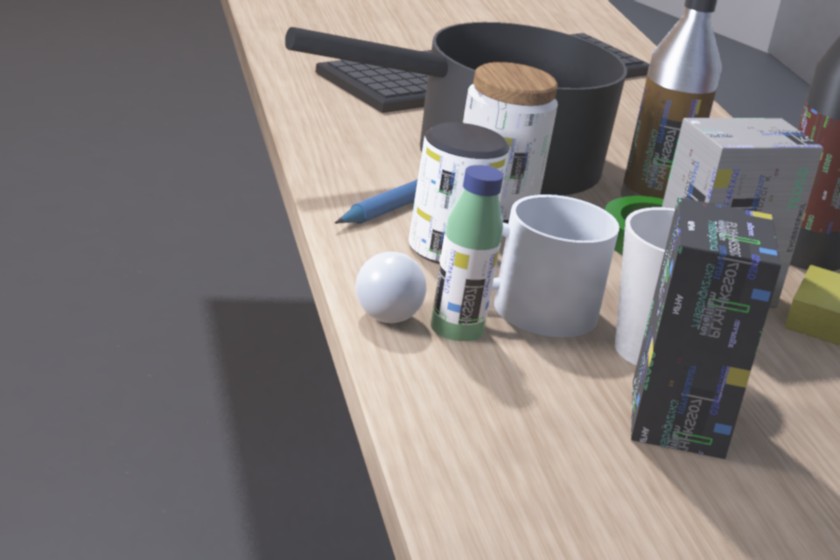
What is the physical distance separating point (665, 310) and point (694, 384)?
63 mm

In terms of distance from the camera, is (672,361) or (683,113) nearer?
(672,361)

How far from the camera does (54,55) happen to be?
3381 mm

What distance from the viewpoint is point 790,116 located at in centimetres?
375.8

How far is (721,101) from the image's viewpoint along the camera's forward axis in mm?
3786

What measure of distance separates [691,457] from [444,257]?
0.245 meters

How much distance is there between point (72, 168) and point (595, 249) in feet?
6.209

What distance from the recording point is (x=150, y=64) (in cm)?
342.1

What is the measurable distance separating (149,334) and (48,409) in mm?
268

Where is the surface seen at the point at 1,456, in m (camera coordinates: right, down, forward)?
(-0.574, 0.242, 1.967)

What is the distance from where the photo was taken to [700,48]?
1364mm

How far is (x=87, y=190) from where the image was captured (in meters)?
2.755

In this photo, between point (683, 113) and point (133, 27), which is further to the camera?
point (133, 27)

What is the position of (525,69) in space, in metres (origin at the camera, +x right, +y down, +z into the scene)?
(0.098, -0.196, 1.335)

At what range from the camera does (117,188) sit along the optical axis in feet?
9.123

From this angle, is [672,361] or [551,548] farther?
[672,361]

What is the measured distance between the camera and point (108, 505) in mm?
1905
